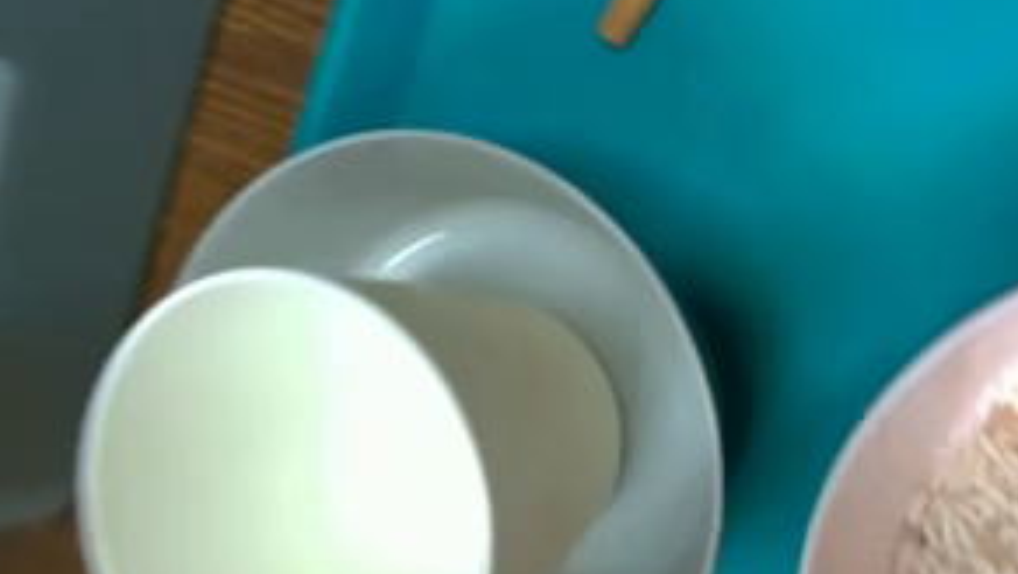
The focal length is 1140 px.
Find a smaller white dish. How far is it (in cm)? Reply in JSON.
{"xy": [351, 432], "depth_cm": 17.4}
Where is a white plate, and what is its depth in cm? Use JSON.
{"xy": [428, 208], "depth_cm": 23.8}
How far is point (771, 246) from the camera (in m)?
0.219
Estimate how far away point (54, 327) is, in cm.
28.3
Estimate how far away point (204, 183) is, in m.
0.289
